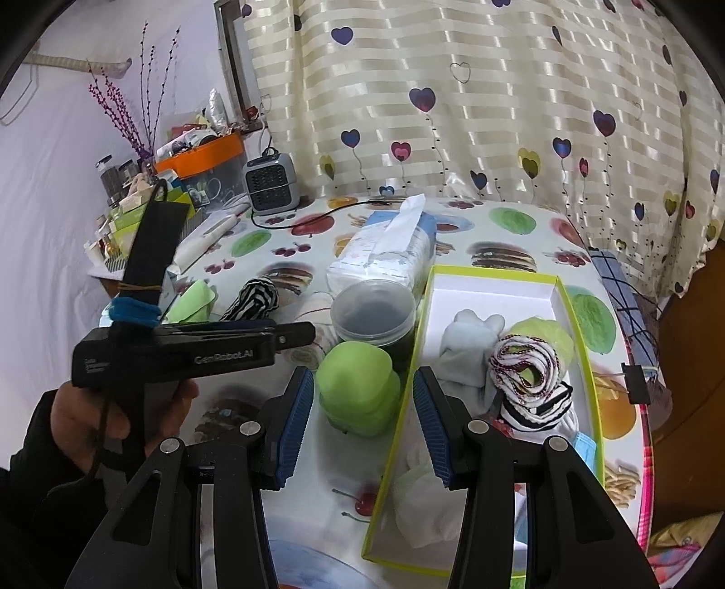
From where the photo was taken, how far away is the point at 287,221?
543mm

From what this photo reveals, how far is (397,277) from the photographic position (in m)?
0.245

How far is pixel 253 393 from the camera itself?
244mm

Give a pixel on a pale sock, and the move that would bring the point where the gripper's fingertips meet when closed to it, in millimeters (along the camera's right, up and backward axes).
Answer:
(467, 345), offset (80, 5, -71)

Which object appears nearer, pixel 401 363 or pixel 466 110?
pixel 401 363

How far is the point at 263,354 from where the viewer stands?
0.491ft

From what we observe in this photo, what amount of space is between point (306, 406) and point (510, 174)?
67.9 cm

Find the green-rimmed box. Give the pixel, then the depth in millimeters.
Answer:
[494, 272], 275 millimeters

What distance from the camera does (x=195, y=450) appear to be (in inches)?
2.64

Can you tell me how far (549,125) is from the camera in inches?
15.88

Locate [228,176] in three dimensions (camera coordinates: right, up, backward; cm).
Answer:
(-41.8, 40.3, -74.1)

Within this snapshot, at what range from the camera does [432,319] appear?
278 millimetres

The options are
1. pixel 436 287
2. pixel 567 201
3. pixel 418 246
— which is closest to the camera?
pixel 418 246

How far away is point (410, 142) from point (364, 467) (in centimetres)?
64.7

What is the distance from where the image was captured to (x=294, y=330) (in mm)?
200

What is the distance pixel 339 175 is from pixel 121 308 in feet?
2.130

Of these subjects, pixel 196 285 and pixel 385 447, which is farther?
pixel 196 285

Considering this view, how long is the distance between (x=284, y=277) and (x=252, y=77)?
0.793m

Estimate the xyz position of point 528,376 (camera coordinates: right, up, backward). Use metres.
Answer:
(0.105, -0.045, -0.148)
